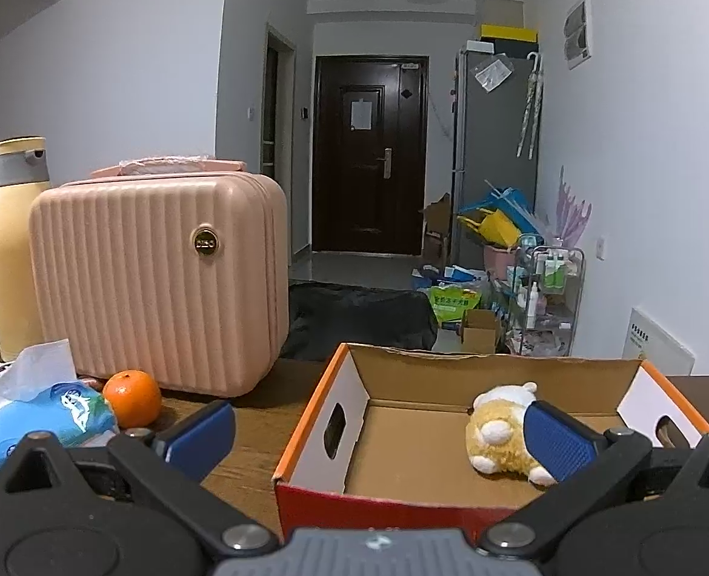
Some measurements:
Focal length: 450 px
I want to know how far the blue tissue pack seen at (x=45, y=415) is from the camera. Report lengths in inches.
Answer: Approximately 12.6 in.
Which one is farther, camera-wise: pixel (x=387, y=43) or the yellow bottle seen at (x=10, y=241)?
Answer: Pixel (x=387, y=43).
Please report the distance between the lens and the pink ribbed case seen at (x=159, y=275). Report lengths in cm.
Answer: Approximately 43.2 cm.
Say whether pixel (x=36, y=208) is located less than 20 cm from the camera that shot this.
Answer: No.
